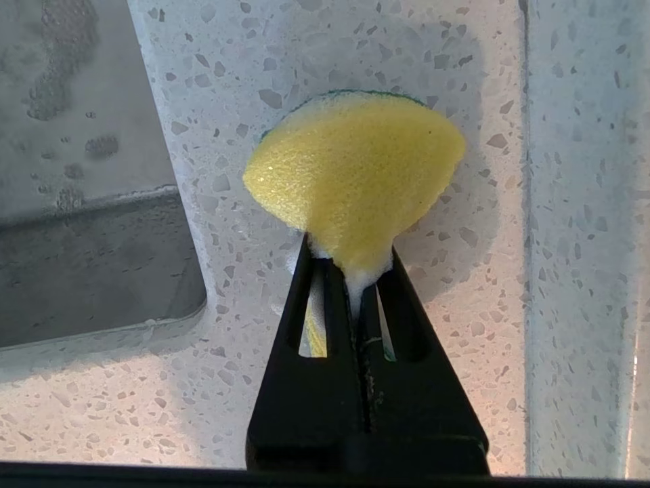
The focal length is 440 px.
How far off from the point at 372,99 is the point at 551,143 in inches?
1.99

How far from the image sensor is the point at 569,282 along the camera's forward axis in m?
0.122

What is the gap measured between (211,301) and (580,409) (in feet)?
0.373

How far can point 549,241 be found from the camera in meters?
0.126

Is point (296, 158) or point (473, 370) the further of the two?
point (473, 370)

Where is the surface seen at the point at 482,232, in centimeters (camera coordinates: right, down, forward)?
(4.7, -0.3, 13.3)

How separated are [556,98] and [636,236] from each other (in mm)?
38

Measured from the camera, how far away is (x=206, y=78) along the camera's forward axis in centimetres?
11.0

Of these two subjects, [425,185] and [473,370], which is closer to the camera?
[425,185]

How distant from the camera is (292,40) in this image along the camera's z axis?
10.9 centimetres

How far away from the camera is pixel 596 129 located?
4.02 inches

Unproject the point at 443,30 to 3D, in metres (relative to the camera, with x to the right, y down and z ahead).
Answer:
(0.030, -0.054, 0.112)

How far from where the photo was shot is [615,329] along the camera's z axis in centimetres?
11.2

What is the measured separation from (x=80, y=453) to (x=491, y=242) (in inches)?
6.07

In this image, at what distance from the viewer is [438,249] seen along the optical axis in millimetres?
134

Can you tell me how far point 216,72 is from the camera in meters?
0.110
